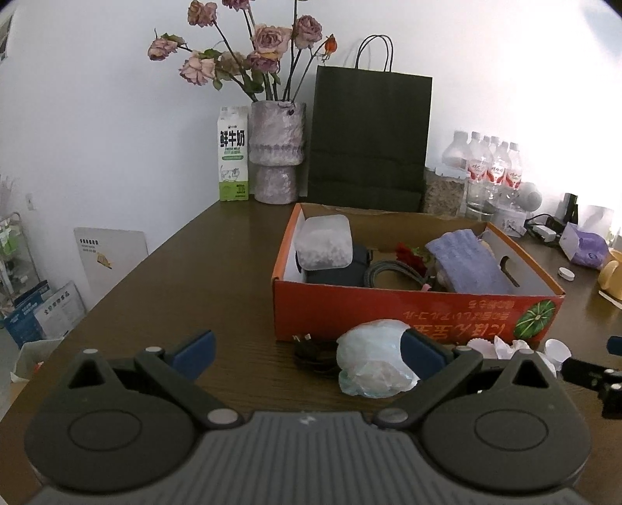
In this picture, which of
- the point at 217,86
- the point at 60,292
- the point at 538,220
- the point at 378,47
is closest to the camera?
the point at 217,86

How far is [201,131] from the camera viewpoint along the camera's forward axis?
0.718 m

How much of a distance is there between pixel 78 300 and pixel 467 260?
158.2 centimetres

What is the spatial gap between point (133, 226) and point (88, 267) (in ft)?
1.319

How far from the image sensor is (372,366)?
0.195m

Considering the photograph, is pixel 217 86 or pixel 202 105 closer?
pixel 217 86

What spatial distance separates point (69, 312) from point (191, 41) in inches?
51.00

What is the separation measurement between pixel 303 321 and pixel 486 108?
0.729m

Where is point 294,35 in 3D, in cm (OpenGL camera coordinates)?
(-2.7, 43.2, -43.6)

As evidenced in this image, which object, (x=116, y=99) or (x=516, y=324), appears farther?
(x=116, y=99)

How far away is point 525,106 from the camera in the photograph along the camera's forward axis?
55.0 cm

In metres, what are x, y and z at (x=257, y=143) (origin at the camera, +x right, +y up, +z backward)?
(-0.116, 0.261, -0.610)

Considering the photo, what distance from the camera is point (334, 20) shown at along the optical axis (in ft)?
1.767

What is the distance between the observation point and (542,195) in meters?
0.654

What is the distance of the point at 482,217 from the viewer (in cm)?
56.7

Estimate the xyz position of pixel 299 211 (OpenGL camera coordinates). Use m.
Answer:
(-0.014, 0.072, -0.427)

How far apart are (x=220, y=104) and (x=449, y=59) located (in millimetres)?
615

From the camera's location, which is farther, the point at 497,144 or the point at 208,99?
the point at 208,99

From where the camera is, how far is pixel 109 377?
0.064 metres

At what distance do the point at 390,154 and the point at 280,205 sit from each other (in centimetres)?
27.7

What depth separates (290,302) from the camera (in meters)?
0.254

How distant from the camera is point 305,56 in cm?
58.4

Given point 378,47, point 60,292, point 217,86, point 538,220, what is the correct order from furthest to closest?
point 60,292 → point 538,220 → point 378,47 → point 217,86
